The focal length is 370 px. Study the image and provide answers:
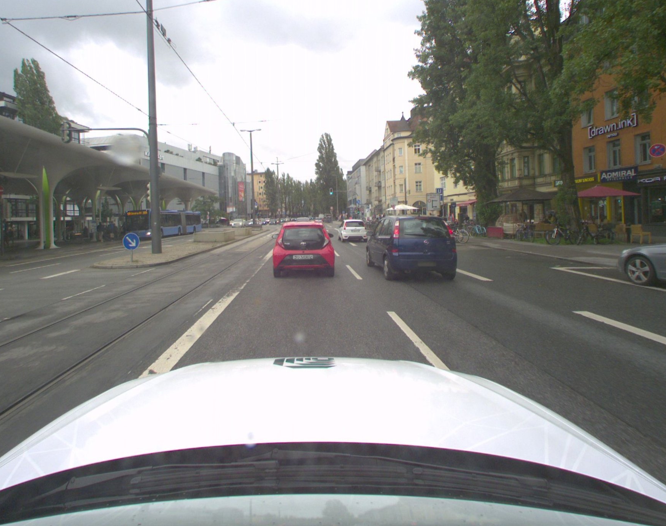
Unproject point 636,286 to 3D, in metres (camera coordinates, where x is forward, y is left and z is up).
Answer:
(8.61, -6.33, -0.42)

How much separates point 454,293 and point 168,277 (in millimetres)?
7171

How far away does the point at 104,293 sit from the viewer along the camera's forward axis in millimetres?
7631

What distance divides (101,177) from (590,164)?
40.9 meters

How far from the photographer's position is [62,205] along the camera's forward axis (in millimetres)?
39350

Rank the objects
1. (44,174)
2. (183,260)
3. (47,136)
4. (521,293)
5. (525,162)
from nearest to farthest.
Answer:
(521,293)
(183,260)
(47,136)
(44,174)
(525,162)

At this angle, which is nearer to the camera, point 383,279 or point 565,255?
point 383,279

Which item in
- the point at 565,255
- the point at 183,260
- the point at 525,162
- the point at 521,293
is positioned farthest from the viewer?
the point at 525,162

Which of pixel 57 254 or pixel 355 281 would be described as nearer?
pixel 355 281

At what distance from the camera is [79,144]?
20578 millimetres

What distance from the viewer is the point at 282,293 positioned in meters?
7.55

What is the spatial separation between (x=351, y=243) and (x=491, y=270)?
39.2 ft

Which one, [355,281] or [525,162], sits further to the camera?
[525,162]

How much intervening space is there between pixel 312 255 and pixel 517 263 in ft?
23.9

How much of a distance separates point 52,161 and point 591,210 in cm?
3847

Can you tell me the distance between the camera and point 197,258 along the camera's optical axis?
14441 mm

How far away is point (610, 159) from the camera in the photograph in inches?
1021

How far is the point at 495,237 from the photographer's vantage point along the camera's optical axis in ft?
80.7

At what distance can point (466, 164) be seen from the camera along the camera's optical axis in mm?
26410

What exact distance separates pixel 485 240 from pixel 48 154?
27830mm

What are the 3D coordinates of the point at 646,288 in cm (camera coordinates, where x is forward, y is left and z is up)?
(839, -636, -45)

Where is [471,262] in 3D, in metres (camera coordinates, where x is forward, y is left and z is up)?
(13.02, -4.55, 0.10)

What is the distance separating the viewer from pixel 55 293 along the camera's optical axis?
7.62 meters
